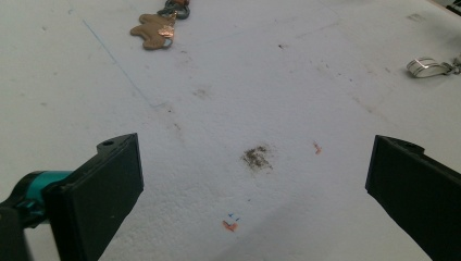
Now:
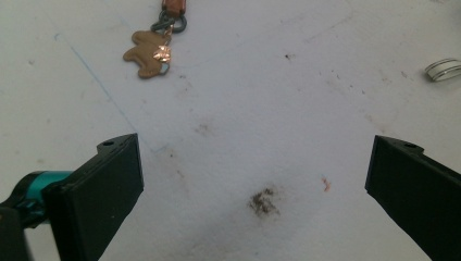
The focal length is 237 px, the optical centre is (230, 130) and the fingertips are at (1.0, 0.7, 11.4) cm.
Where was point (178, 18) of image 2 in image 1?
[182, 8]
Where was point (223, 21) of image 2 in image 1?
[222, 14]
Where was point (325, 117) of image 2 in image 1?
[316, 95]
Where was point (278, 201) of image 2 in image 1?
[271, 158]
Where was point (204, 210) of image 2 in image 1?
[199, 158]
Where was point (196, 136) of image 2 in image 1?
[194, 98]
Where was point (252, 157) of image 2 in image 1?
[247, 119]
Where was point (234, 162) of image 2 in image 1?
[229, 122]
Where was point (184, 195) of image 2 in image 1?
[179, 144]
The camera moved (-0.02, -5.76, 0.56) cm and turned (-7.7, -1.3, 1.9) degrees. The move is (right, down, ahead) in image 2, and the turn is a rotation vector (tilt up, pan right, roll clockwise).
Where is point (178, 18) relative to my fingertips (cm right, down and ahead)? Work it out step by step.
Match in image 1: (182, 8)
Lens distortion: small
Without the rotation = (182, 8) rotated by (7.7, 1.3, -1.9) degrees = (179, -33)
Shift in y = -33 - 18 = -51 px
Pixels from centre = -33 - 130 = -163 px
Depth = (focal length · move down - pixels from centre · move ahead) / shift = (237 · (-5.76) - (-163) · 0.56) / (-51) = (-1365.12 - (-91.28)) / (-51) = -1273.84 / (-51) = 25.0 cm
Right of the camera ≈ -5.6 cm
Down from the camera ≈ -12.0 cm
Offset = (right, down, depth) - fingertips = (-5.6, -12.0, 25.0) - (1.0, 0.7, 11.4) = (-6.6, -12.7, 13.6) cm
Between the fingers? no
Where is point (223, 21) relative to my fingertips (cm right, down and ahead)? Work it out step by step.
Match in image 1: (222, 14)
Lens distortion: small
Without the rotation = (222, 14) rotated by (7.7, 1.3, -1.9) degrees = (222, -28)
Shift in y = -28 - 21 = -49 px
Pixels from centre = -28 - 130 = -158 px
Depth = (focal length · move down - pixels from centre · move ahead) / shift = (237 · (-5.76) - (-158) · 0.56) / (-49) = (-1365.12 - (-88.48)) / (-49) = -1276.64 / (-49) = 26.1 cm
Right of the camera = (x - centre x) · depth / focal length = (223 - 230) · 26.1 / 237 = -0.8 cm
Down from the camera = (y - centre y) · depth / focal length = (21 - 130) · 26.1 / 237 = -12.0 cm
Offset = (right, down, depth) - fingertips = (-0.8, -12.0, 26.1) - (1.0, 0.7, 11.4) = (-1.8, -12.7, 14.7) cm
Between the fingers? no
